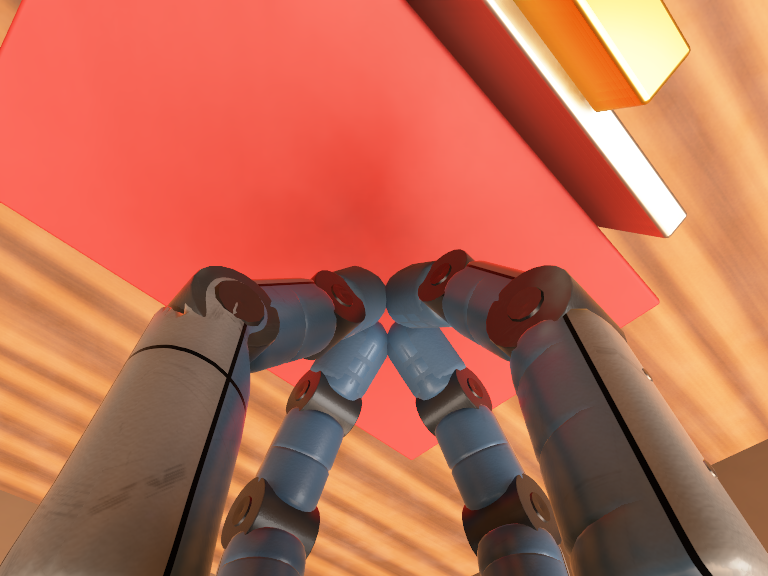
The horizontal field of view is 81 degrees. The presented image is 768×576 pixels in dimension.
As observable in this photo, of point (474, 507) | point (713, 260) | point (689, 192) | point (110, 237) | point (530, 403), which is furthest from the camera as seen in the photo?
point (713, 260)

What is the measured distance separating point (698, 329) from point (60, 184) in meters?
0.407

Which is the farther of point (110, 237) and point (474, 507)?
point (110, 237)

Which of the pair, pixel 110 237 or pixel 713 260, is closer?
pixel 110 237

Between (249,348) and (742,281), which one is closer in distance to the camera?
(249,348)

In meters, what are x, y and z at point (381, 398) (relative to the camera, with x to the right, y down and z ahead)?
(-0.001, 0.055, 0.225)

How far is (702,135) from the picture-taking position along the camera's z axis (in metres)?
0.266

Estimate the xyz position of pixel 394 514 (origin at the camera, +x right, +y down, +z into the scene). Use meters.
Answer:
(0.011, 0.240, 0.479)

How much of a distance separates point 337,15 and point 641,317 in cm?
30.8

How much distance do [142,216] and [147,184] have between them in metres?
0.014

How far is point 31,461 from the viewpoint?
16.84 inches

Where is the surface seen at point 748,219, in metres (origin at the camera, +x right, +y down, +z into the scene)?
(0.238, -0.045, 0.295)

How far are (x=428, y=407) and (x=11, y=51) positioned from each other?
6.62 inches

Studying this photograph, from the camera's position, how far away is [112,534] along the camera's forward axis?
0.043 meters

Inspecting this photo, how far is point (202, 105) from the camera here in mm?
149

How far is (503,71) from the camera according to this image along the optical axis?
0.468 feet

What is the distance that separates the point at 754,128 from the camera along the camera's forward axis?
0.264 metres

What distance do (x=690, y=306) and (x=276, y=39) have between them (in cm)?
33.6

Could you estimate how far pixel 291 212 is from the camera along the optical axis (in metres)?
0.170

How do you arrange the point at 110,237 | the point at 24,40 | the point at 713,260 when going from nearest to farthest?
the point at 24,40
the point at 110,237
the point at 713,260

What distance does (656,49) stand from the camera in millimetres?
117

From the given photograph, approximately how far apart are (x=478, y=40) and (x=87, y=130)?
13.2 centimetres

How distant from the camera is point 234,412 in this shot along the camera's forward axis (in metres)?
0.063
